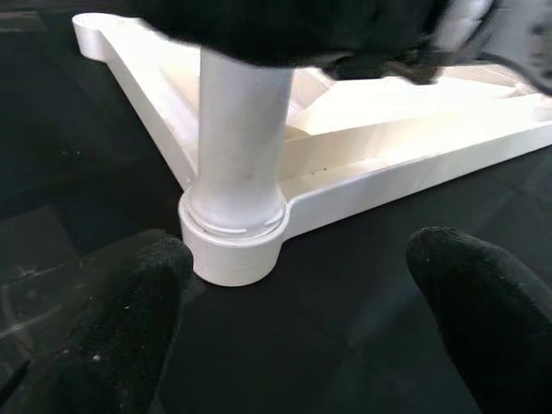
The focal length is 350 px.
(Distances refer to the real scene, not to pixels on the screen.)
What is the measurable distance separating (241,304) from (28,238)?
4.79 inches

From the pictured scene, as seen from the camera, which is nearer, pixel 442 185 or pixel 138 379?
pixel 138 379

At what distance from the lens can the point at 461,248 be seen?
0.261 feet

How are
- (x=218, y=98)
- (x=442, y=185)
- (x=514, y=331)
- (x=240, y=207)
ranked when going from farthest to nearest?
(x=442, y=185) > (x=240, y=207) > (x=218, y=98) > (x=514, y=331)

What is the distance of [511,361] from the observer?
63 millimetres

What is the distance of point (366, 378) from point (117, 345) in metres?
0.140

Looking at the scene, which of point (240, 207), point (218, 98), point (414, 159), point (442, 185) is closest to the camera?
point (218, 98)

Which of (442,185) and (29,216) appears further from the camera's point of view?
(442,185)

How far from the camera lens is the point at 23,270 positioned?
0.179 m

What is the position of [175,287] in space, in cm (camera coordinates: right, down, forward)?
(-2.5, 1.9, 8.6)

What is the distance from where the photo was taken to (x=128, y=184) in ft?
0.760

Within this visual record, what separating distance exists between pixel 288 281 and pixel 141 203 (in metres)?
0.104

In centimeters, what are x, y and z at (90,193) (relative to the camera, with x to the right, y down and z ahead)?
(-11.9, -0.9, 22.1)

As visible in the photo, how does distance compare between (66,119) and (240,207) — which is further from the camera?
(66,119)

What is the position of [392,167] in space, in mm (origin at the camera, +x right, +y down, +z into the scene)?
(74, -26, 232)

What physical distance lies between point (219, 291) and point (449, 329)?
0.132 m

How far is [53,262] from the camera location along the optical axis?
185 mm

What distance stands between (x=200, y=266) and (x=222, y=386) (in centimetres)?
5.9

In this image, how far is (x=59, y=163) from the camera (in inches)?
9.28

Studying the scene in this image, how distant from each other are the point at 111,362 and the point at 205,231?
117 mm

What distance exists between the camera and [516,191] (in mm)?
321

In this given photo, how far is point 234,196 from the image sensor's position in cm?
16.5

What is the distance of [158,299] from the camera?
0.077 metres
